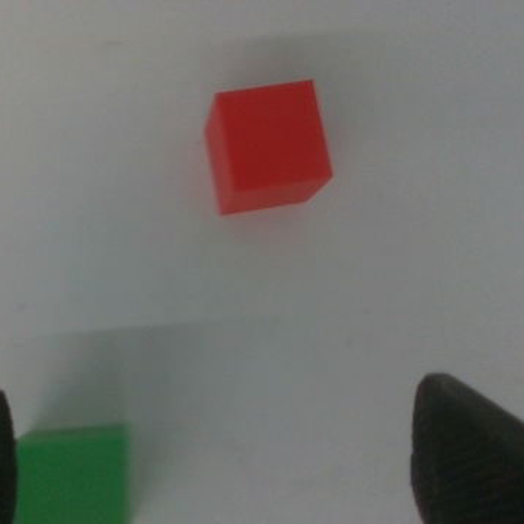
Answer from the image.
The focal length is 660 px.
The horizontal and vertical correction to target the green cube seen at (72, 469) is 0.06 m to the left and 0.11 m down.
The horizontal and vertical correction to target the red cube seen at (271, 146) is 0.03 m to the right and 0.01 m up.
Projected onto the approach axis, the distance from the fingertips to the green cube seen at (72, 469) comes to 0.13 m.
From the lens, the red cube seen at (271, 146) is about 0.31 m away.
